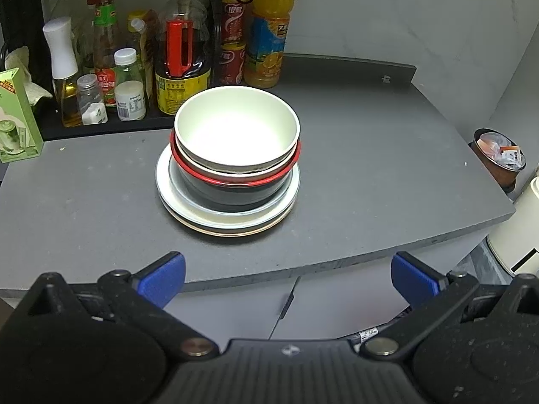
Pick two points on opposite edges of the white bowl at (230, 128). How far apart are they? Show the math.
Physical span ~ 15.2 cm
Opposite edges: (174, 129), (299, 129)
Span in pixels = 299 - 174 = 125 px
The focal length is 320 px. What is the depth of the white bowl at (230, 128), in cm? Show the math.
Depth = focal length * physical span / span in pixels = 320 * 15.2 / 125 = 38.9 cm
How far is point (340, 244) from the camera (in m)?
0.432
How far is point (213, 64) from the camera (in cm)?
50.6
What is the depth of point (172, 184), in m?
0.392
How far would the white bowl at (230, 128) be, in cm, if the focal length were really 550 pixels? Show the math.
Depth = focal length * physical span / span in pixels = 550 * 15.2 / 125 = 66.9 cm
